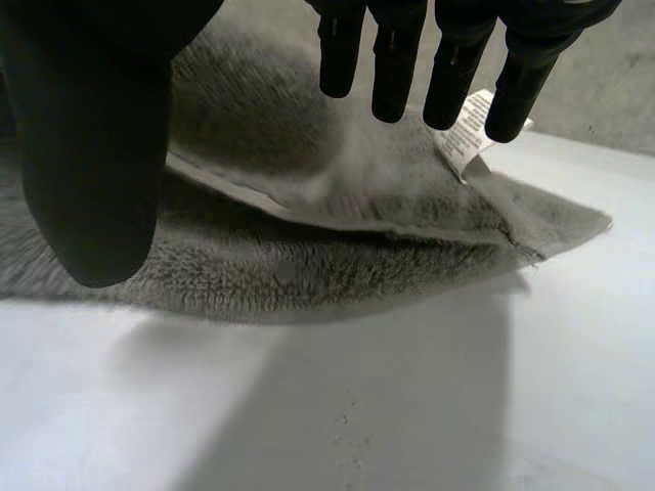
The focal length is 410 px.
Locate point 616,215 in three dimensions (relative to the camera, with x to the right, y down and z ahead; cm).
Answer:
(28.7, -2.6, 39.1)

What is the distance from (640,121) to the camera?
20.06 inches

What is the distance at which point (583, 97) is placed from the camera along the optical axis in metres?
0.521

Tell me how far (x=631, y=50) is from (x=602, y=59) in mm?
30

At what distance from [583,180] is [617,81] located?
161 millimetres

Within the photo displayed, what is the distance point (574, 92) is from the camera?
52.3 centimetres

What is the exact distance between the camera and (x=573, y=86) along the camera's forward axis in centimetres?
52.0

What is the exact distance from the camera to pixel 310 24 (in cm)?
61.0

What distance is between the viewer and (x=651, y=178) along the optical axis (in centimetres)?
46.5

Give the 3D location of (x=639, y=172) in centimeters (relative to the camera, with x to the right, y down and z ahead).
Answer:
(37.8, -8.4, 47.9)

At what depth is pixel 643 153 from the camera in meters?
0.522

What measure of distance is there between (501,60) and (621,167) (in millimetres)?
203

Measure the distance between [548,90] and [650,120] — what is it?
0.127m

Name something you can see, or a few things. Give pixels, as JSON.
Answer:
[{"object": "white label", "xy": [468, 121]}]

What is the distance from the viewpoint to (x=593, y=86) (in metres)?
0.512
